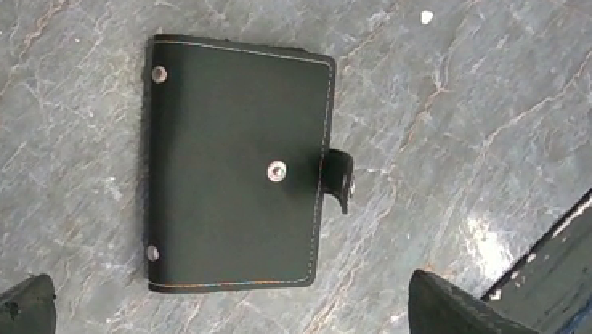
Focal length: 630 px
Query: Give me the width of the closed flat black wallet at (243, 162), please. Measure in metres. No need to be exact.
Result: around 0.09 m
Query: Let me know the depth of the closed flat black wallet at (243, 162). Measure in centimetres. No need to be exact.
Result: around 27 cm
